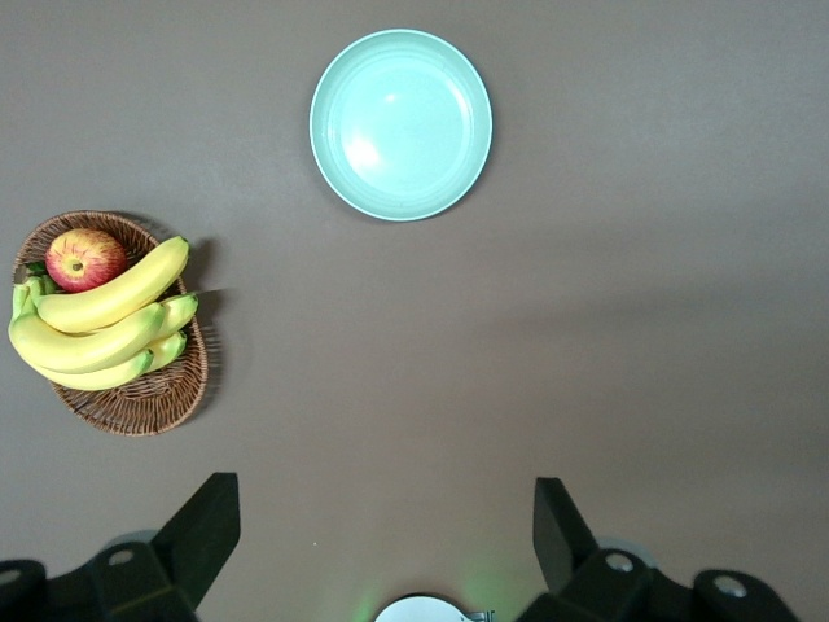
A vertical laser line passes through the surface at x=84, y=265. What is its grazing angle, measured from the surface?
Approximately 81°
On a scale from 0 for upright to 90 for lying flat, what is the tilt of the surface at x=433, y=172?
Approximately 85°
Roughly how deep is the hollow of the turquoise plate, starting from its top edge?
Approximately 1.9 centimetres
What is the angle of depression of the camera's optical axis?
Approximately 77°
